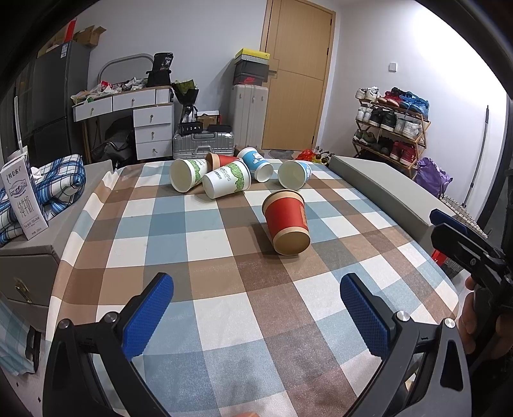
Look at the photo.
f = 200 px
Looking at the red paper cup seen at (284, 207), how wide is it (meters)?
0.057 m.

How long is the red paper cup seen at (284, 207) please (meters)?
0.101 m.

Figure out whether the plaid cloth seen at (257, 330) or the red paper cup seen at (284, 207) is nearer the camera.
The plaid cloth.

